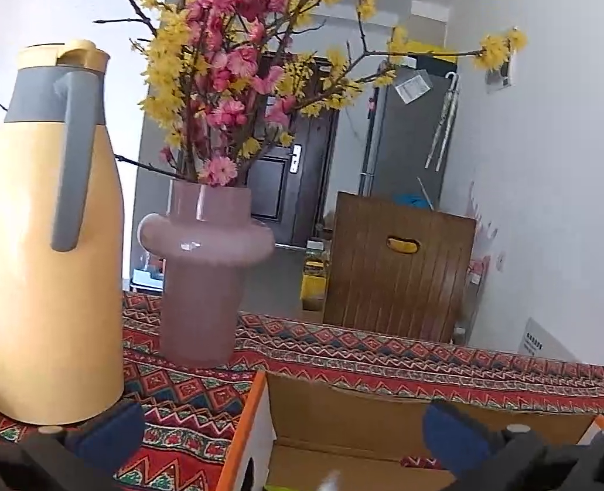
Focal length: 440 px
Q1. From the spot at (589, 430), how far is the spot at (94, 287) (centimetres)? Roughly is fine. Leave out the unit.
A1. 46

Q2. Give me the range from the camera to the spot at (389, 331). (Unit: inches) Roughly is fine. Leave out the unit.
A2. 48

